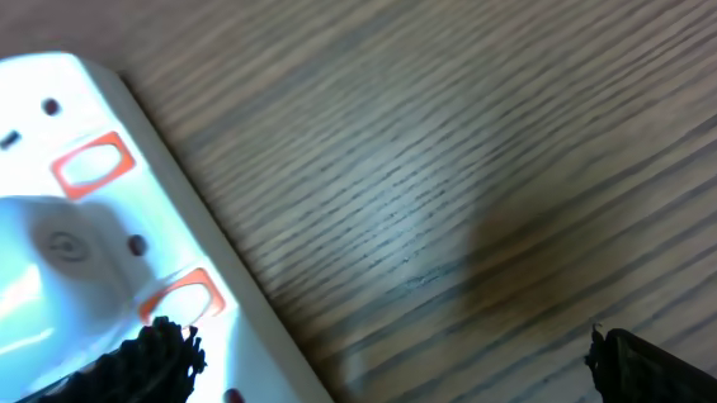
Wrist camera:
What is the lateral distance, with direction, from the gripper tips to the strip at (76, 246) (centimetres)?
8.4 cm to the left
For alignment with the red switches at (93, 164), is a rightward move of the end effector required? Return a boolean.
false
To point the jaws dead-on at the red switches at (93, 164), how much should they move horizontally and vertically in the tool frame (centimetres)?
9.9 cm to the left / 2.7 cm up
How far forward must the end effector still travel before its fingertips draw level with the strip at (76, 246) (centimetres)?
~1.8 cm
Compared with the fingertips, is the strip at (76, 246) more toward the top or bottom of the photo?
top
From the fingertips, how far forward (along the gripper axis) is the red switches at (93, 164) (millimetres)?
~50 mm
